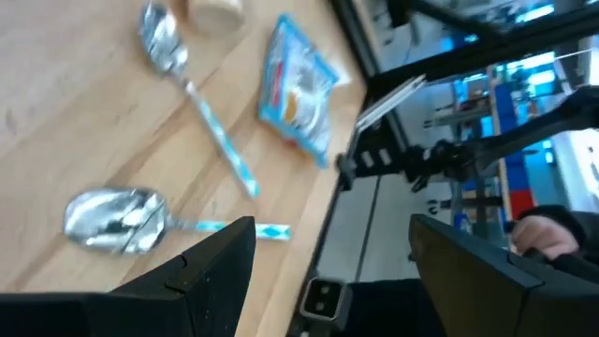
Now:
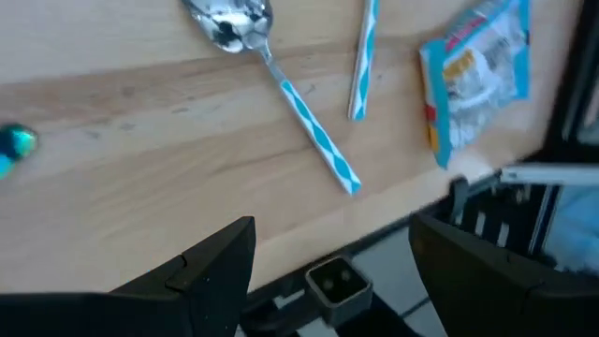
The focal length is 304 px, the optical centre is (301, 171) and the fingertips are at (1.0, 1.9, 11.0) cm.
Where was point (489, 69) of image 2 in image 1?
[309, 94]
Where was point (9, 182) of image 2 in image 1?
out of view
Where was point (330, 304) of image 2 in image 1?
[332, 318]
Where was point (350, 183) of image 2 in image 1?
[283, 233]
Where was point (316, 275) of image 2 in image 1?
[309, 306]
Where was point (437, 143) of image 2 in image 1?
[311, 156]
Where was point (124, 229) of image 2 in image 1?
out of view
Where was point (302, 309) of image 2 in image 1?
out of view
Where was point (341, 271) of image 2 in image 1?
[320, 289]
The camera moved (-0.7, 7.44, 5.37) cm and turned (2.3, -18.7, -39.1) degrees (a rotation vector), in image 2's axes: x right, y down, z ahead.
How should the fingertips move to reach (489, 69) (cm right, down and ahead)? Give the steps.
In image 1: (309, 94)
Lens distortion: small
Without the rotation = (309, 94) rotated by (-2.3, 18.7, 39.1) degrees = (453, 158)
Parallax in y = 158 - 69 = 89 px
Pixels from centre = 158 - 171 = -13 px
Depth = (focal length · move down - pixels from centre · move ahead) / parallax = (304 · 7.44 - (-13) · 5.37) / 89 = (2261.76 - (-69.81)) / 89 = 2331.57 / 89 = 26.2 cm
Right of the camera = (x - centre x) · depth / focal length = (489 - 301) · 26.2 / 304 = 16.2 cm
Down from the camera = (y - centre y) · depth / focal length = (69 - 171) · 26.2 / 304 = -8.8 cm
From the fingertips = (right, down, depth) - fingertips = (16.2, -8.8, 26.2) - (1.0, 1.9, 11.0) = (15.2, -10.7, 15.2) cm
Is that point where the fingertips would close? no
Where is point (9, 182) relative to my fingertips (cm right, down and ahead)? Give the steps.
In image 1: out of view, so can't triangulate
Estimated depth ≈ 14.7 cm
Right of the camera ≈ -14.3 cm
Down from the camera ≈ 0.5 cm
From the fingertips = (right, down, depth) - fingertips = (-14.3, 0.5, 14.7) - (1.0, 1.9, 11.0) = (-15.3, -1.4, 3.7) cm
Is that point where the fingertips would close? no
